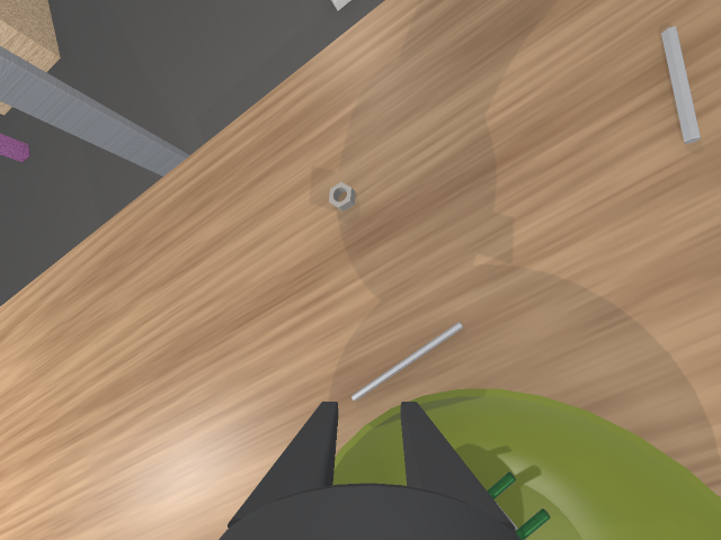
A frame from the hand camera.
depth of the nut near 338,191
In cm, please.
I'd say 23.1 cm.
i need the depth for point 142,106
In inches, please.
60.0 in or so.
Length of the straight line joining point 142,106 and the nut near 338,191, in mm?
That's roughly 1778 mm.
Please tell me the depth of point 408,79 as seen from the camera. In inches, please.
Around 9.1 in.
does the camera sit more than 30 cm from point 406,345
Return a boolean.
False
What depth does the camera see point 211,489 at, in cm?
Depth: 23.4 cm.
